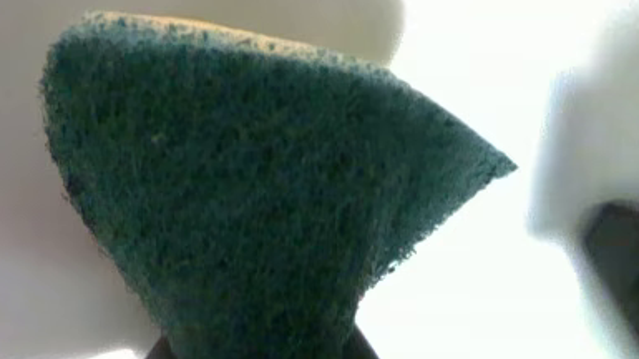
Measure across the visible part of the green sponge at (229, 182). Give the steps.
Physical size ≈ 4.8 cm
Opposite edges: (59, 40), (363, 293)
Size in pixels = √((363 − 59)² + (293 − 40)²) = 396 px
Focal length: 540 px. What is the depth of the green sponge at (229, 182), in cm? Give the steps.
Depth = focal length × physical size ÷ size in pixels = 540 × 4.8 ÷ 396 = 6.5 cm
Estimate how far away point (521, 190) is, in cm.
11.2
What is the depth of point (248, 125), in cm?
6.2
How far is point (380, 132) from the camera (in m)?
0.066
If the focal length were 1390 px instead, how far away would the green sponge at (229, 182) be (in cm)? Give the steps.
Depth = focal length × physical size ÷ size in pixels = 1390 × 4.8 ÷ 396 = 16.8 cm
